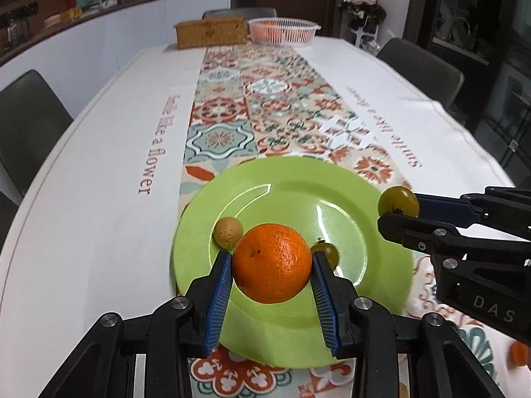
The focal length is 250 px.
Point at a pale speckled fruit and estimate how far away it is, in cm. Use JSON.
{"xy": [228, 230], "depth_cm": 20.7}
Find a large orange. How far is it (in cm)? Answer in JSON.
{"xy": [272, 257], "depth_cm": 10.8}
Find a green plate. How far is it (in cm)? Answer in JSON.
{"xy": [312, 196], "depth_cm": 26.4}
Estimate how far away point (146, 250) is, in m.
0.219
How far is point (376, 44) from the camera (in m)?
1.655
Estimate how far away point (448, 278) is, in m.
0.075
